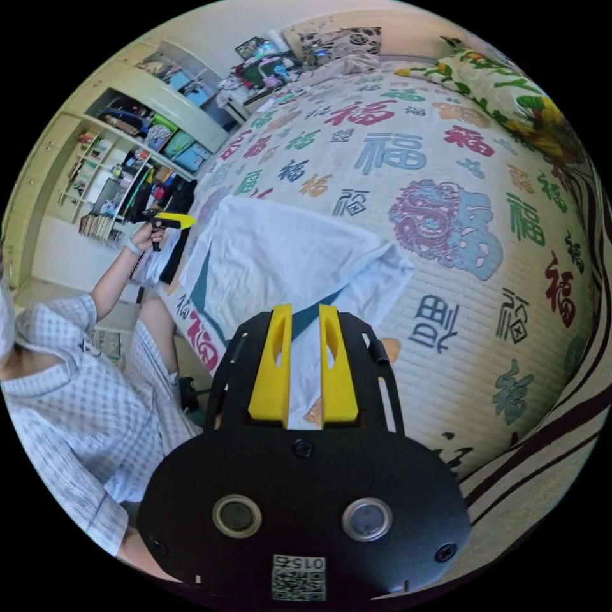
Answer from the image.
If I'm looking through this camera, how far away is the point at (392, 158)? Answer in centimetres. Depth: 22.2 centimetres.
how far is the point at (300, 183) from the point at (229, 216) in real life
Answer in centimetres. ~20.4 centimetres
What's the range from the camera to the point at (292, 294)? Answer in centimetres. Maybe 26.3 centimetres.
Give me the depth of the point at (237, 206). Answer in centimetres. The point at (237, 206) sits about 37.7 centimetres away.
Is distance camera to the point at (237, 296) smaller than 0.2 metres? no
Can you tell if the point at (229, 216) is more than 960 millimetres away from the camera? no
